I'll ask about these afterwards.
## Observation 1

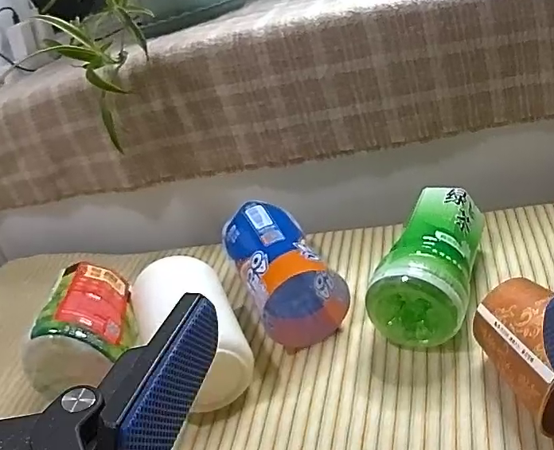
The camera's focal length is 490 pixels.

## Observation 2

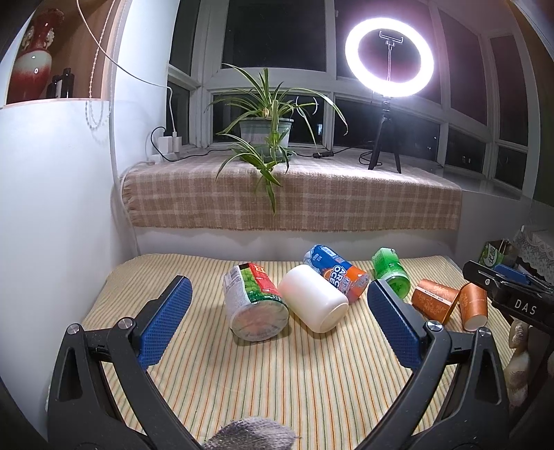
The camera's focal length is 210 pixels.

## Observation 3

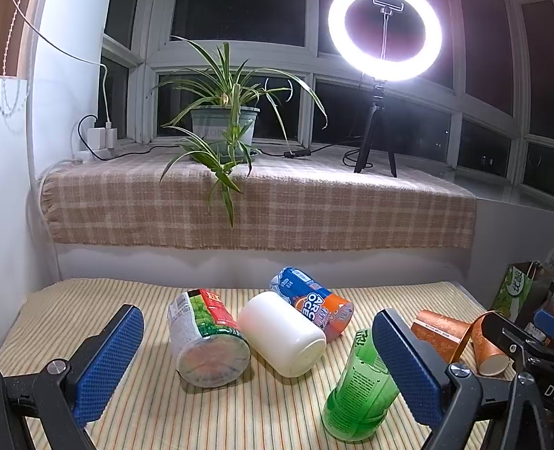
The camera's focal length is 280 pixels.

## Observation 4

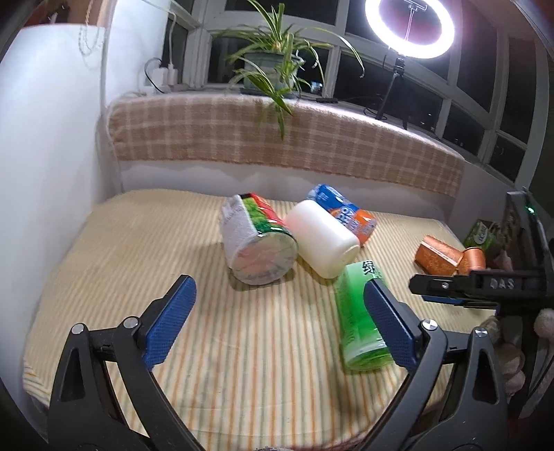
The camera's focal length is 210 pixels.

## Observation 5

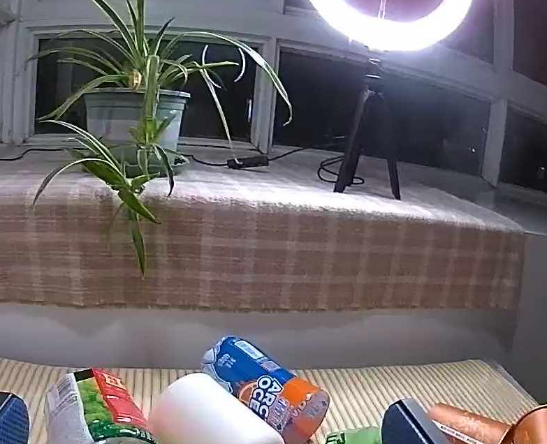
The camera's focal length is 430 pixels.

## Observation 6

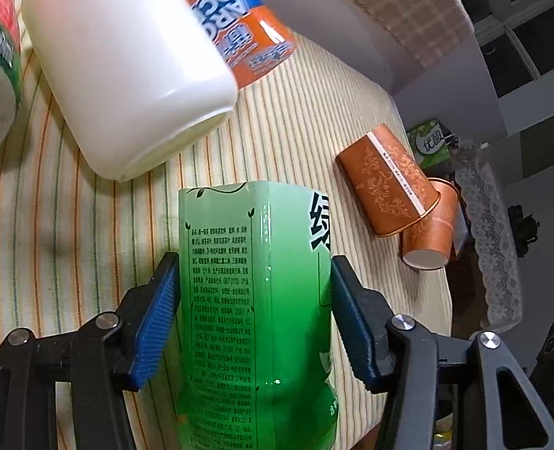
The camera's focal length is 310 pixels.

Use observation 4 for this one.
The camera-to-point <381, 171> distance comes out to 43.4 centimeters.
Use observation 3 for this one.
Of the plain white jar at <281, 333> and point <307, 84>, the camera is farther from point <307, 84>.
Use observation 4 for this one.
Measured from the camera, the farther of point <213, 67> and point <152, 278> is point <213, 67>.
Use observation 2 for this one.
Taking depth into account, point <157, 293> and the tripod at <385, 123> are 65.9 centimeters apart.
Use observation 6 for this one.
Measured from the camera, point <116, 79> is 8.3 centimeters away.
